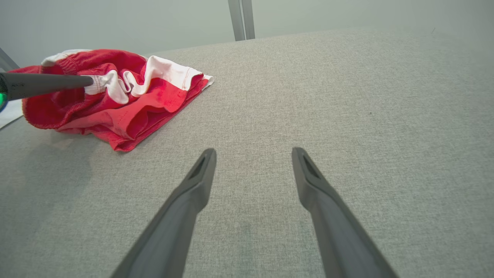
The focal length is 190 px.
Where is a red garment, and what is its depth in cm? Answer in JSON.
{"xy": [143, 89], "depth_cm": 26.3}
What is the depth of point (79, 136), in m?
0.259
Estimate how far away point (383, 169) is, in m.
0.178
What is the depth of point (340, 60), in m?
0.300
